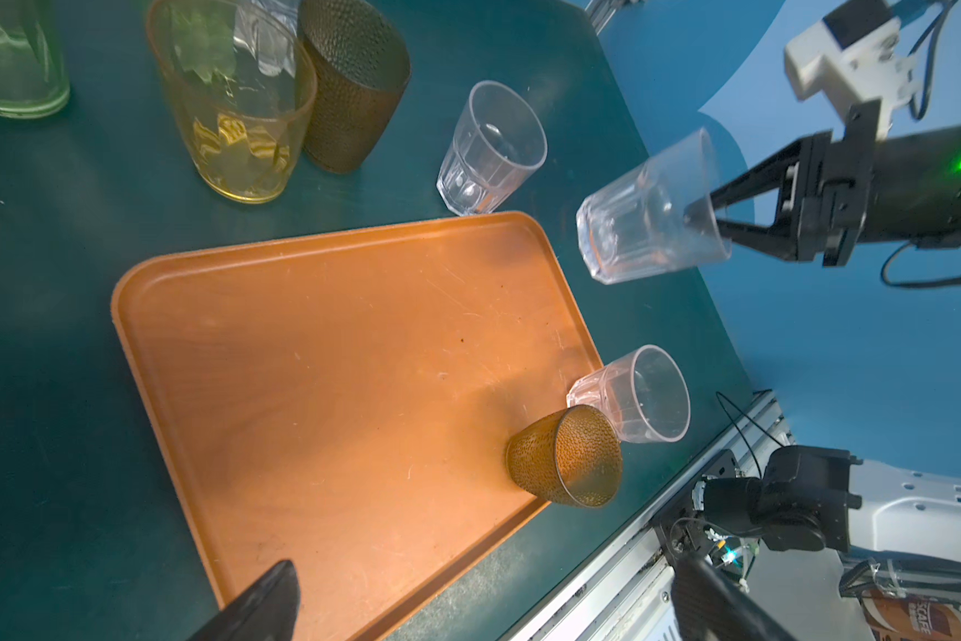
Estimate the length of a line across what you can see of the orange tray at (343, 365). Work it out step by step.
True size ≈ 37.9 cm
Edge pixels: (175, 487), (587, 332)
Size in pixels = √((587 - 175)² + (487 - 332)²) = 440 px
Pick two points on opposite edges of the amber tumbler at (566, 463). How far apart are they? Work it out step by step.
True size ≈ 9.1 cm
Edge pixels: (515, 482), (619, 444)
Size in pixels = √((619 - 515)² + (482 - 444)²) = 111 px
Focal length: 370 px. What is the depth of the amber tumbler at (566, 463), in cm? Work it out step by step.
Depth = focal length × true size / size in pixels = 370 × 9.1 / 111 = 30.3 cm
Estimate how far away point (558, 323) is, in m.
0.418
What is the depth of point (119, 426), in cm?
21.3
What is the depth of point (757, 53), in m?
0.546
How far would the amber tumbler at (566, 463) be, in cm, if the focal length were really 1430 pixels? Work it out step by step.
Depth = focal length × true size / size in pixels = 1430 × 9.1 / 111 = 117.2 cm
